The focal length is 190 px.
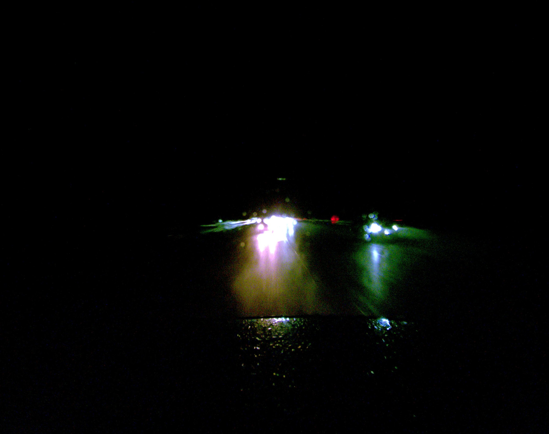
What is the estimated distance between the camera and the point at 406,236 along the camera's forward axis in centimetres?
1417

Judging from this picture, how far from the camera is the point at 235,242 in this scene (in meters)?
13.5

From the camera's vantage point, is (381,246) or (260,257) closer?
(260,257)

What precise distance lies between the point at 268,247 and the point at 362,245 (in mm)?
5278

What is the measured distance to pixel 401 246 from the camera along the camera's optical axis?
390 inches

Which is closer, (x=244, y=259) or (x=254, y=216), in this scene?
(x=244, y=259)

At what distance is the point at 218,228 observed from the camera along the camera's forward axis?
20.8m

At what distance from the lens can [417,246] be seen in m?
9.89

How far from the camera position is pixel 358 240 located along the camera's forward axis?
42.7 feet

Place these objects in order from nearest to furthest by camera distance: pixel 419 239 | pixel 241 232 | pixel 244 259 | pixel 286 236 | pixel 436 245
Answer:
pixel 244 259, pixel 436 245, pixel 419 239, pixel 286 236, pixel 241 232

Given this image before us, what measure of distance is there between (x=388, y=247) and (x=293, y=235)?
8.78 m

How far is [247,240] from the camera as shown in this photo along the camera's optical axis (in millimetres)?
14750

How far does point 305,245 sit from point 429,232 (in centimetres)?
1266

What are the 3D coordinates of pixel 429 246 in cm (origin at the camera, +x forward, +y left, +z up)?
(955, -764, -137)

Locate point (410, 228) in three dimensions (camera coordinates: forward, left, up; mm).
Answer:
(19103, -13368, -948)

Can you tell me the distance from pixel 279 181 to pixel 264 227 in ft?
31.0

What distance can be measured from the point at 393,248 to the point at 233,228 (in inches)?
958

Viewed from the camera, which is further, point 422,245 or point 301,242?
point 301,242

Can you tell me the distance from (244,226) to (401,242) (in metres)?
29.2

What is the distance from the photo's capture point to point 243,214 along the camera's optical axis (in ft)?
212

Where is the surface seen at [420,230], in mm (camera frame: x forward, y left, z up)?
(17716, -13347, -1082)

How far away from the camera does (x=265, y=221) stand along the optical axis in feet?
70.6

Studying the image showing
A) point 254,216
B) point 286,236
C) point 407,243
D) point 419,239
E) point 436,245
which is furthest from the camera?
point 254,216
